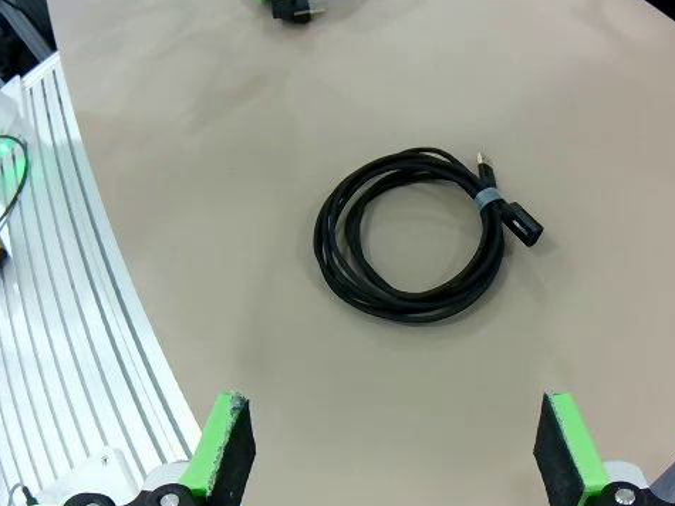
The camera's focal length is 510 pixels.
* **pixel <208, 26> camera depth:** 55.9 cm
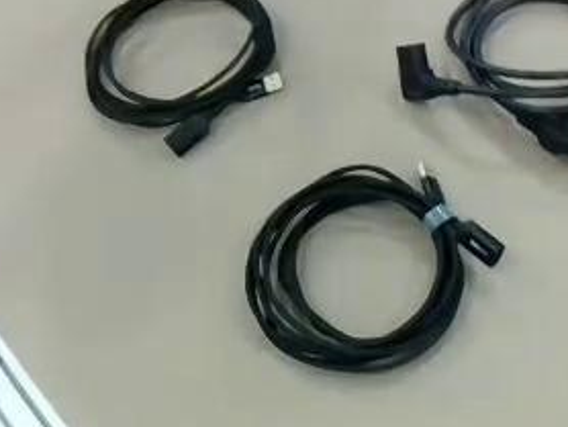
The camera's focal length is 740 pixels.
* **pixel <129, 360> camera depth:** 47.3 cm
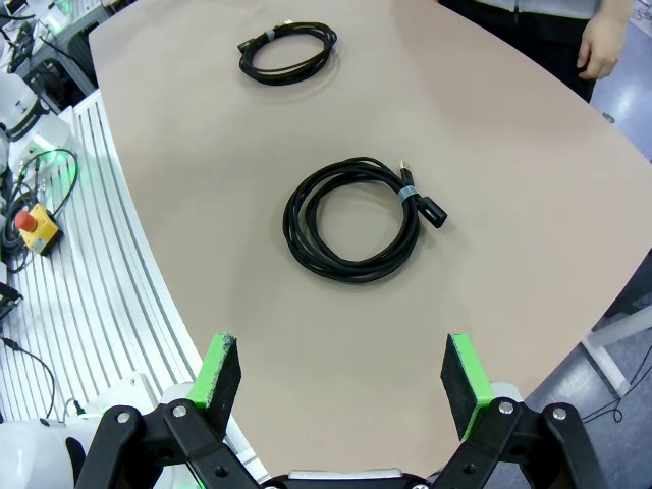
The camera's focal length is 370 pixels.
* **pixel <202, 18> camera depth:** 62.0 cm
